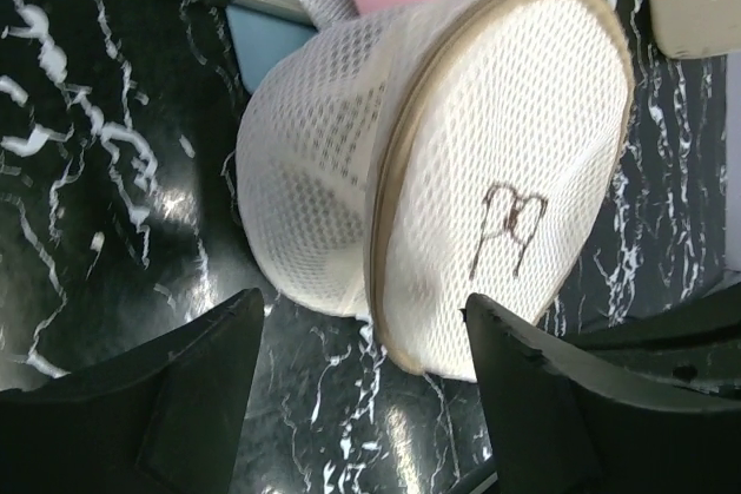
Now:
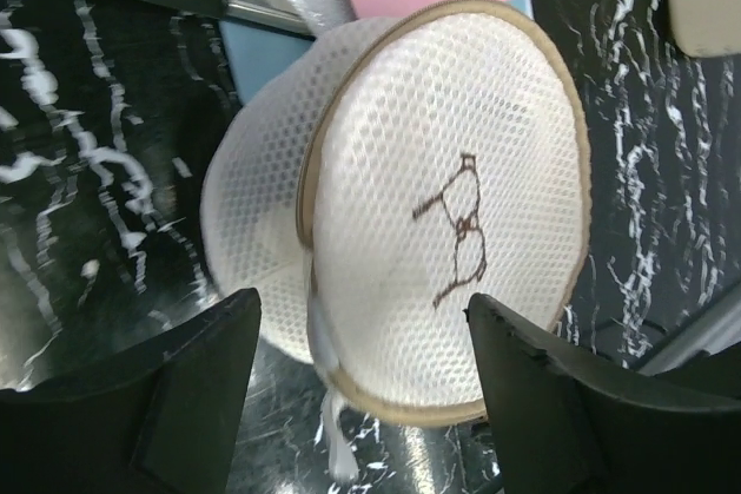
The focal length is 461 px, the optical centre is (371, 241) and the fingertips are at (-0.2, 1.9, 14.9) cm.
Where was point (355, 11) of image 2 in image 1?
[354, 1]
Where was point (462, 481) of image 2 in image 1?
[453, 464]
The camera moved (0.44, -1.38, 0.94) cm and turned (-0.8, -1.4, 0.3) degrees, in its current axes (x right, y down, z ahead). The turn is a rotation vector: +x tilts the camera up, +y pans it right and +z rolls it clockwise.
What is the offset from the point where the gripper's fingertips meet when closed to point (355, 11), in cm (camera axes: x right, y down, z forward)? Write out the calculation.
Match in image 1: (354, 1)
Lens distortion: small
Without the rotation = (354, 1) rotated by (0.8, 1.4, -0.3) degrees = (364, -7)
Shift in y = -7 − 11 = -18 px
Pixels from centre = -7 − 241 = -248 px
Depth = (focal length × move down − pixels from centre × move ahead) ÷ shift = (461 × (-1.38) − (-248) × 0.94) ÷ (-18) = (-636.18 − (-233.12)) ÷ (-18) = -403.06 ÷ (-18) = 22.4 cm
Right of the camera = (x − centre x) × depth ÷ focal length = (355 − 371) × 22.4 ÷ 461 = -0.8 cm
Down from the camera = (y − centre y) × depth ÷ focal length = (11 − 241) × 22.4 ÷ 461 = -11.2 cm
Offset = (right, down, depth) − fingertips = (-0.8, -11.2, 22.4) − (-0.2, 1.9, 14.9) = (-0.6, -13.1, 7.5) cm
Between the fingers? no
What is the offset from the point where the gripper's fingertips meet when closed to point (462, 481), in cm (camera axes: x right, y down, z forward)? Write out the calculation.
Match in image 1: (453, 464)
Lens distortion: small
Without the rotation = (453, 464) rotated by (0.8, 1.4, -0.3) degrees = (465, 457)
Shift in y = 457 − 481 = -24 px
Pixels from centre = 457 − 241 = 216 px
Depth = (focal length × move down − pixels from centre × move ahead) ÷ shift = (461 × (-1.38) − 216 × 0.94) ÷ (-24) = (-636.18 − 203.04) ÷ (-24) = -839.22 ÷ (-24) = 35.0 cm
Right of the camera ≈ 7.0 cm
Down from the camera ≈ 18.4 cm
Offset = (right, down, depth) − fingertips = (7.0, 18.4, 35.0) − (-0.2, 1.9, 14.9) = (7.2, 16.5, 20.1) cm
Between the fingers? no
